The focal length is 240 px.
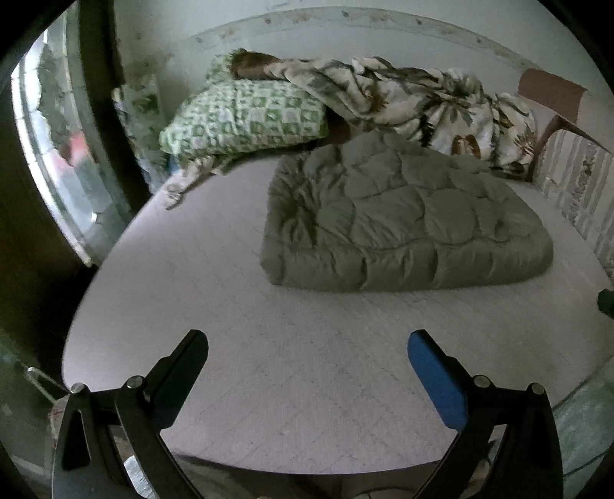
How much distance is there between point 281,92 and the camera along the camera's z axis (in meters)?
0.513

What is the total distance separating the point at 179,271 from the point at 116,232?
2.400 ft

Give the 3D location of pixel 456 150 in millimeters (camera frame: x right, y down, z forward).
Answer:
(472, -356, 563)

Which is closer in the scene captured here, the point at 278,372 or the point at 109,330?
the point at 278,372

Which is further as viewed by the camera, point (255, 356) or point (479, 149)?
point (479, 149)

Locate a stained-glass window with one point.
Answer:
(57, 153)

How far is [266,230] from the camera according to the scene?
11.88 inches

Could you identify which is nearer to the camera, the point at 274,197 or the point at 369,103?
the point at 274,197

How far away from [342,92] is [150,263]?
63.9 centimetres

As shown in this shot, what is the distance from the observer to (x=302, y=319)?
29.5cm

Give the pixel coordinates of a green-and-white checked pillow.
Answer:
(245, 119)

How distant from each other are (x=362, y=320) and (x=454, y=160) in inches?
14.91

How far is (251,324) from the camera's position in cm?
29.4

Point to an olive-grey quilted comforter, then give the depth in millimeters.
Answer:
(403, 222), 271 millimeters

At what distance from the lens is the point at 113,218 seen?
2.433 feet

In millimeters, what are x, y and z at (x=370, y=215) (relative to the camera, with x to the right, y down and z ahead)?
(84, -63, 292)

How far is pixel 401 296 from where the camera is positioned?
307mm

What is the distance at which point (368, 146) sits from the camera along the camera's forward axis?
374 millimetres

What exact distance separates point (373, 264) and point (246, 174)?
48.8cm

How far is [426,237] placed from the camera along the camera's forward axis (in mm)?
264

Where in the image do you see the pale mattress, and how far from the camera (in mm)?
[268, 345], 272 mm
